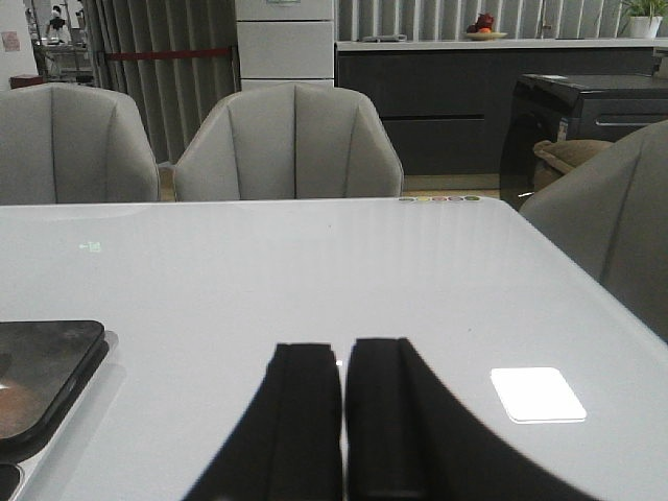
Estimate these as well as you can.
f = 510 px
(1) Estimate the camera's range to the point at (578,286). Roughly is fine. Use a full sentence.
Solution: As far as I can tell, the point at (578,286) is 57 cm from the camera.
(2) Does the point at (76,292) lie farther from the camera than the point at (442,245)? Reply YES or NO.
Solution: NO
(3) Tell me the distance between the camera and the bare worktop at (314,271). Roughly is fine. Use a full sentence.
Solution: The distance between the camera and the bare worktop at (314,271) comes out to 62 cm.
